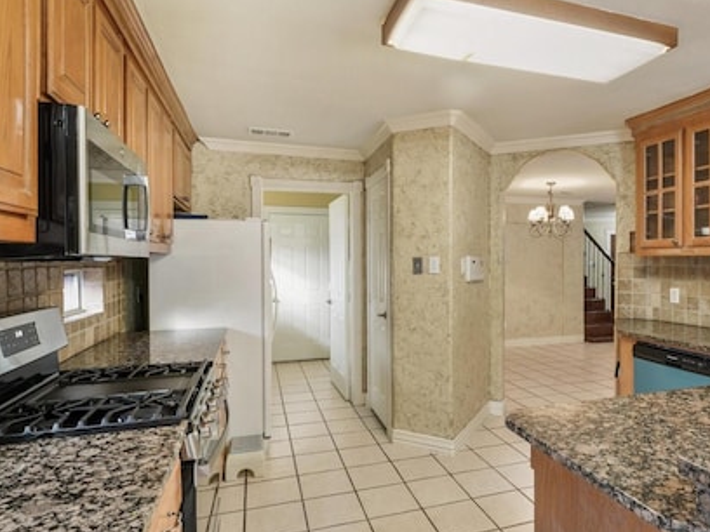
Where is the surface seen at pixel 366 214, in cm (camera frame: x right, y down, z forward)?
(12, -44, 401)

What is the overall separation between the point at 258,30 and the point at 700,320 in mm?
3063

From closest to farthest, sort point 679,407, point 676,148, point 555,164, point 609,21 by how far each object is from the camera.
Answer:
point 679,407, point 609,21, point 676,148, point 555,164

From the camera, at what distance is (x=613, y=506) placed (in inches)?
35.6

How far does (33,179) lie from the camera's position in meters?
1.20

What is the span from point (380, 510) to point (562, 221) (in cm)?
561

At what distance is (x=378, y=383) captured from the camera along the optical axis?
3.73 meters

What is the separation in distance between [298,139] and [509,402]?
2.96 metres

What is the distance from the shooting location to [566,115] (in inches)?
117

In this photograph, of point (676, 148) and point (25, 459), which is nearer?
point (25, 459)

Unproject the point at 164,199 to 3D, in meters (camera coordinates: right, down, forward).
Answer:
(-1.05, -0.38, 2.81)

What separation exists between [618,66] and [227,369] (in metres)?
2.66

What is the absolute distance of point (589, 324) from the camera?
7152 millimetres

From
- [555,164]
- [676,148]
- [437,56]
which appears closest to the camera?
[437,56]

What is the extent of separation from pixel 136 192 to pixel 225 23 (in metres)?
0.80

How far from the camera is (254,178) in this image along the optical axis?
13.0 feet

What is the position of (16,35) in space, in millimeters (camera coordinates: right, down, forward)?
(-730, -506, 1138)

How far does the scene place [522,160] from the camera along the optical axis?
3.71 m

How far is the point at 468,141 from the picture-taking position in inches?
130

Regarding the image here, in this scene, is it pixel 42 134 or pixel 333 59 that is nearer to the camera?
pixel 42 134

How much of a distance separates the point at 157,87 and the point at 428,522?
8.61 ft

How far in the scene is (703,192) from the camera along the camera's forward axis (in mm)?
2504
